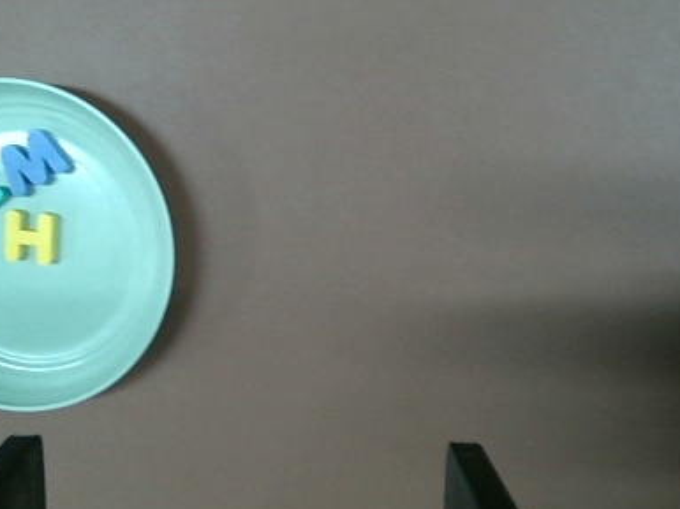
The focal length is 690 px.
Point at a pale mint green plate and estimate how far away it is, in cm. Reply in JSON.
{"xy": [20, 333], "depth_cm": 42.9}
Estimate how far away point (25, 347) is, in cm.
42.9
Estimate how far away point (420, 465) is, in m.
0.417
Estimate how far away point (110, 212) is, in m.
0.411
